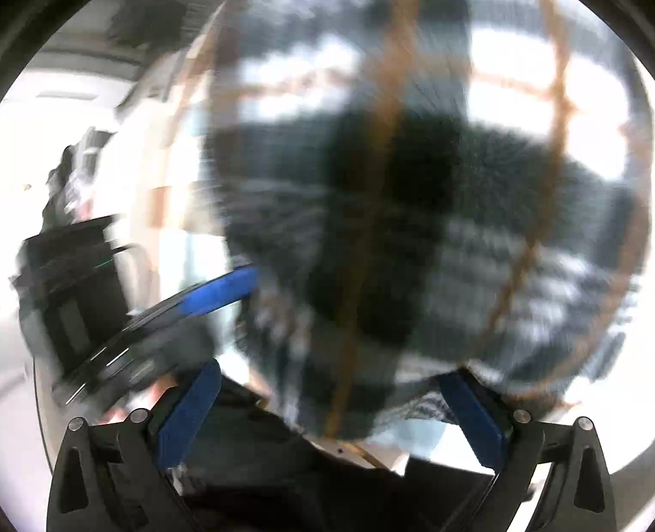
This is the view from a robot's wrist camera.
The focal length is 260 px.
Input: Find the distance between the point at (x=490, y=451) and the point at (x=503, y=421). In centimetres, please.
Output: Close to 1.1 cm.
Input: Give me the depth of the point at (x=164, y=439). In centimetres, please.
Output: Maybe 5.1 cm.
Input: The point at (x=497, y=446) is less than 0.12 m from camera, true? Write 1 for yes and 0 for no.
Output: 1
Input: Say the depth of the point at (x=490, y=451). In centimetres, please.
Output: Its depth is about 5.7 cm.
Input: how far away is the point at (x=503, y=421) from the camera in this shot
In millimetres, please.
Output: 60 mm, roughly.
